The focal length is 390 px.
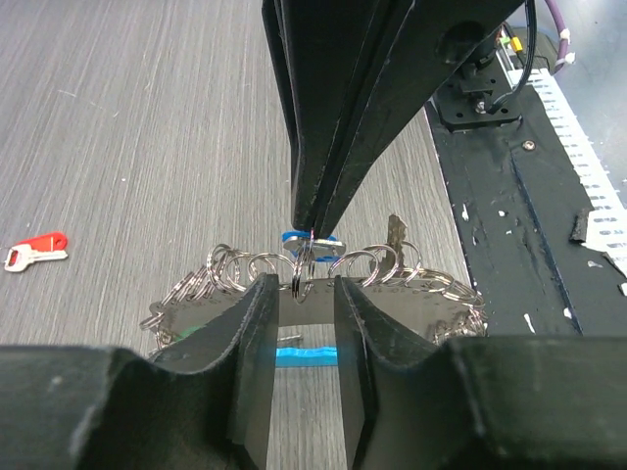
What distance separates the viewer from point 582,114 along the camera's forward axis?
1.124 ft

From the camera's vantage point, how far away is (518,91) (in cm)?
32.2

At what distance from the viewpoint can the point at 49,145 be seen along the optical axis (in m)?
0.389

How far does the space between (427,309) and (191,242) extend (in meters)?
0.215

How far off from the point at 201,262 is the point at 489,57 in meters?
0.331

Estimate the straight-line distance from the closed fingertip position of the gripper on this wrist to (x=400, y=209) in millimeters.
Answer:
183

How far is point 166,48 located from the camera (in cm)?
45.3

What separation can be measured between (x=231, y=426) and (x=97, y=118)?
0.433 meters

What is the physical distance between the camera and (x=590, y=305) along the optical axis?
0.846 ft

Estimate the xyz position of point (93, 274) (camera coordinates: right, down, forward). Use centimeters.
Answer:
(-17.9, 3.0, 30.9)

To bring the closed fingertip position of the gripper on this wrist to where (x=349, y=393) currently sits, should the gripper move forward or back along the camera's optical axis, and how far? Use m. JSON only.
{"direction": "back", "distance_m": 0.054}

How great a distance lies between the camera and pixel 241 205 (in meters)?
0.331

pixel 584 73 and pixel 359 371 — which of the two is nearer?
pixel 359 371

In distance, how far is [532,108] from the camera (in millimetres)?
350

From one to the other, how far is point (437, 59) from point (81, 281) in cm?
32.1

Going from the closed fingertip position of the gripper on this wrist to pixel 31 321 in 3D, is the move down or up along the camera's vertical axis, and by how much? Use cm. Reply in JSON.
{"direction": "down", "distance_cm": 4.7}

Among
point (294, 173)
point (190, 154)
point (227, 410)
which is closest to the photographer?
point (227, 410)

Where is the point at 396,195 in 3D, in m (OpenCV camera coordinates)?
(0.068, -0.035, 0.320)

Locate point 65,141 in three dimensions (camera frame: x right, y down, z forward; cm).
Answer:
(-25.5, -9.8, 39.0)

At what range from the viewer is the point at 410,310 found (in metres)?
0.165

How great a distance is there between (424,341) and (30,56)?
593 millimetres

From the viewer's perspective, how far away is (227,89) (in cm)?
40.7

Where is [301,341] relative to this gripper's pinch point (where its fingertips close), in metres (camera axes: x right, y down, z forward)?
(-0.006, 0.054, 0.118)

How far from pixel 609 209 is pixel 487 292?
124 millimetres

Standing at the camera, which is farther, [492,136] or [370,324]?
[492,136]

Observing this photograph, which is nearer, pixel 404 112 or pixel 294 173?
pixel 404 112

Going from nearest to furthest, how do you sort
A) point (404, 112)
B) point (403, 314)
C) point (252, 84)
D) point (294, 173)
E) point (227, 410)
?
point (227, 410), point (404, 112), point (294, 173), point (403, 314), point (252, 84)
